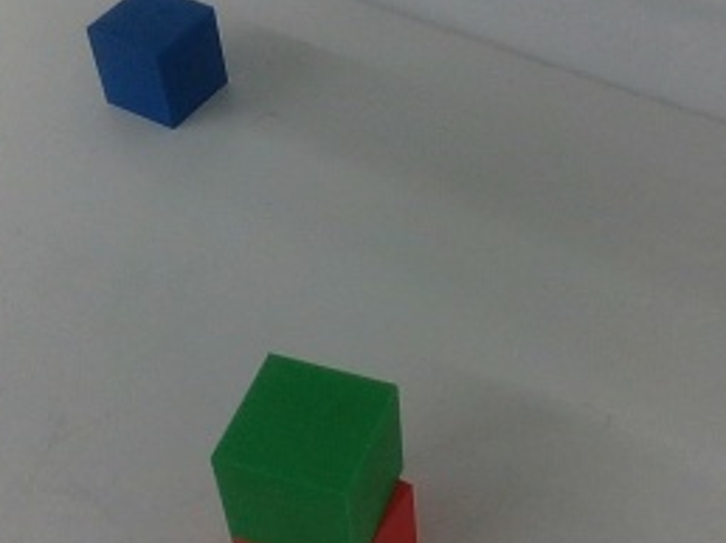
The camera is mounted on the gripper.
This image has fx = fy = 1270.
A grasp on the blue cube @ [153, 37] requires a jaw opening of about 80 millimetres.
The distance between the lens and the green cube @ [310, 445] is 419 millimetres.
